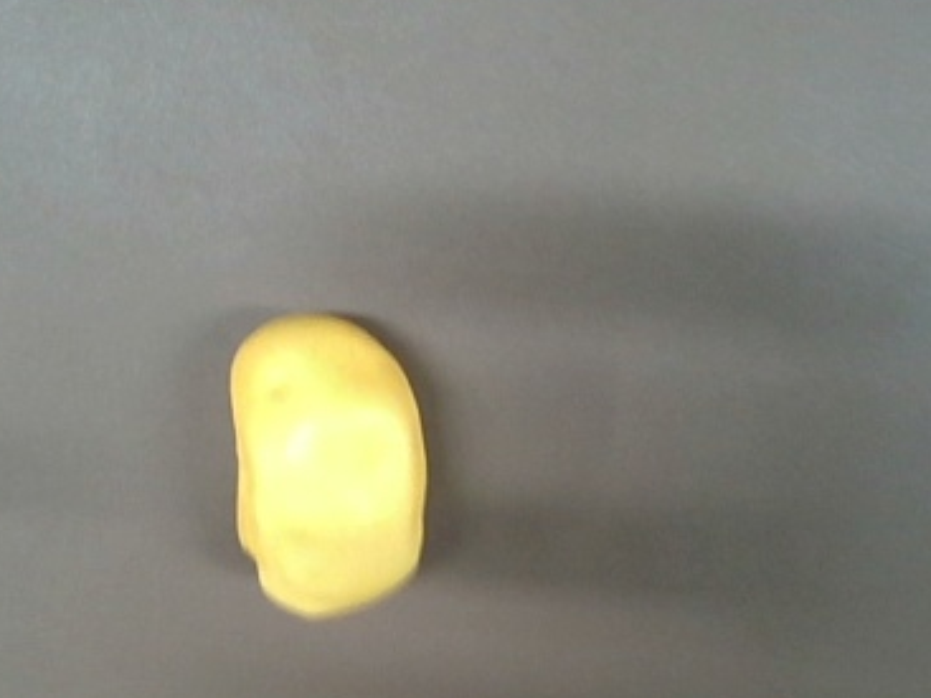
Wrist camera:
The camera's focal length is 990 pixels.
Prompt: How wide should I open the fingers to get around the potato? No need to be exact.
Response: 0.05 m.

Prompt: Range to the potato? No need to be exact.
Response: 0.26 m.

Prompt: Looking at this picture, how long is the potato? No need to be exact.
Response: 0.09 m.

